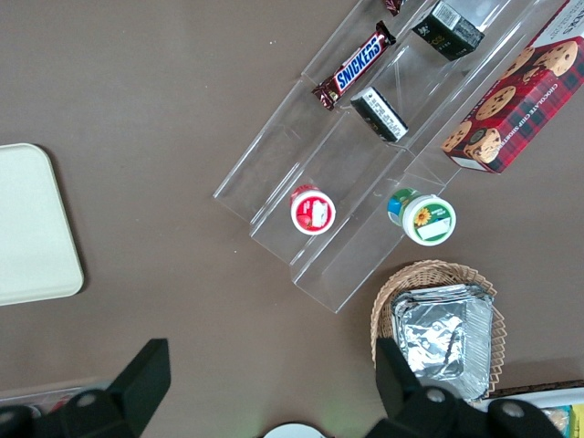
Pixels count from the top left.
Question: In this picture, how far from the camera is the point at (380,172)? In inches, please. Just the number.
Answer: 22.8

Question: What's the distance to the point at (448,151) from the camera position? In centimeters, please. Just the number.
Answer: 43.2

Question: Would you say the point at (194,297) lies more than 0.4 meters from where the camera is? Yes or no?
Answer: Yes

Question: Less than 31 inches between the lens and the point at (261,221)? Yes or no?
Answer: Yes

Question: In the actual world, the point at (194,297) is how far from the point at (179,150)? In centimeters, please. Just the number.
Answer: 25.4

